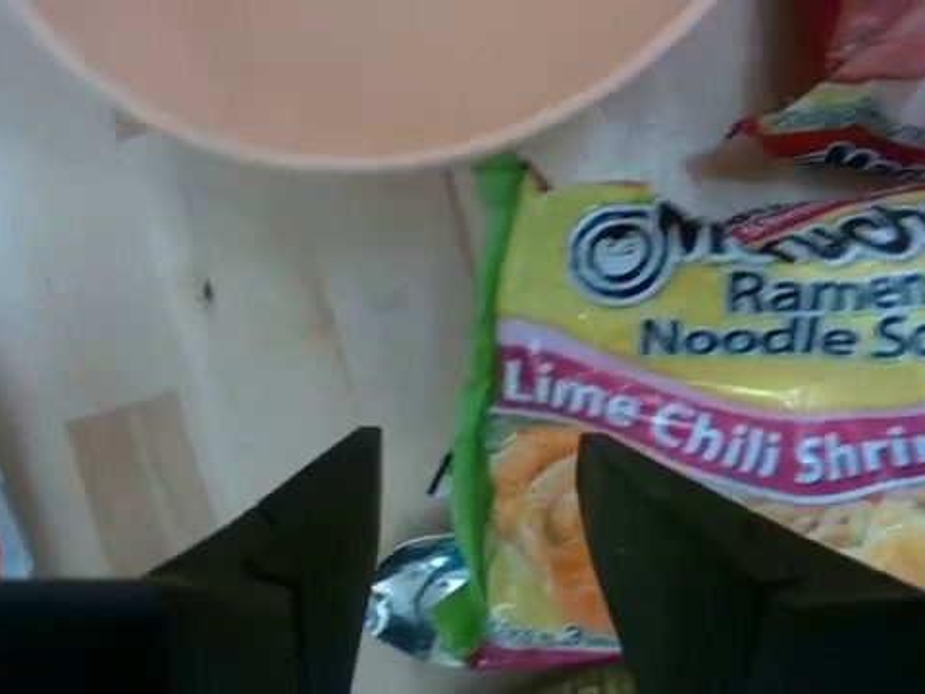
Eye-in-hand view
In the wrist camera view, aligning the jaws with the orange bowl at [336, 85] takes a move of 3.3 centimetres to the left and 6.3 centimetres up.
The side offset from the fingertips to the ramen soup packet at [794, 344] works out to 6.3 centimetres to the right.
To be level with the orange bowl, the gripper must still advance 7.5 centimetres.
Along the tool axis, the ramen soup packet at [794, 344] sits beyond the tool tip by 1.9 centimetres.
